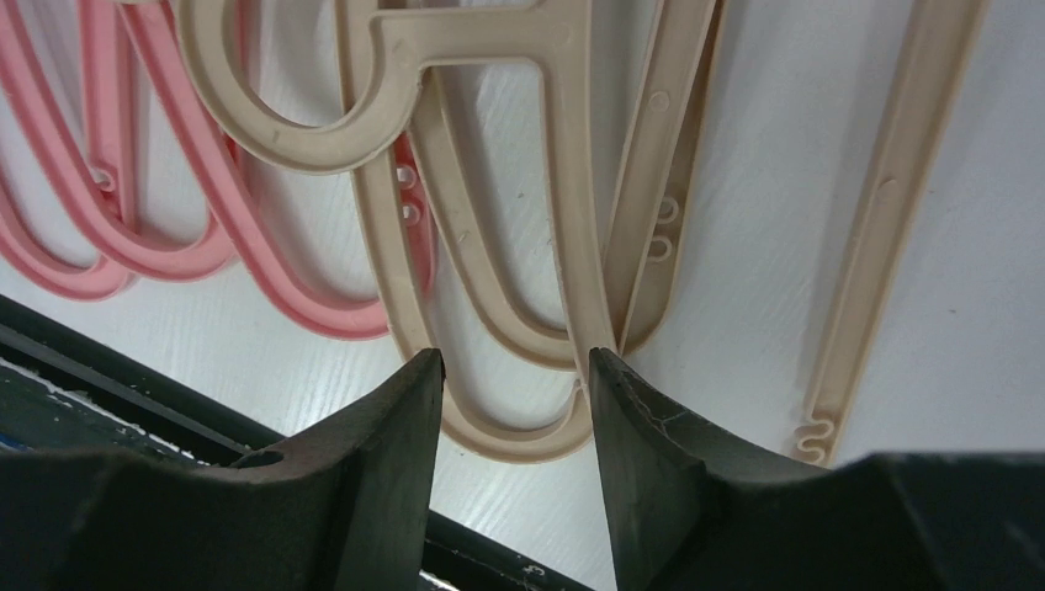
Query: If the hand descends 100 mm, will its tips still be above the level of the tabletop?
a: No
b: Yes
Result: a: No
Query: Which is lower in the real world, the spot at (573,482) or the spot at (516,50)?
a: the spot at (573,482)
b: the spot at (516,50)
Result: a: the spot at (573,482)
